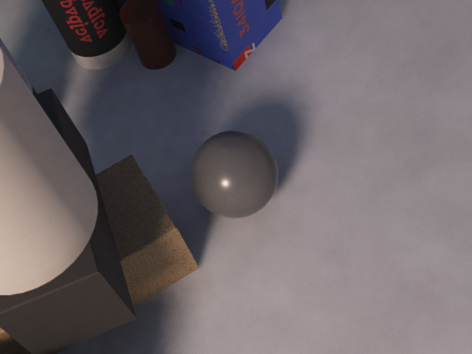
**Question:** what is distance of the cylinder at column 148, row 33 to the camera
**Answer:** 0.559m.

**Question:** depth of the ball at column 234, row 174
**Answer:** 0.456m.

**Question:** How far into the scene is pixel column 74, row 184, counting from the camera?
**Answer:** 0.361m.

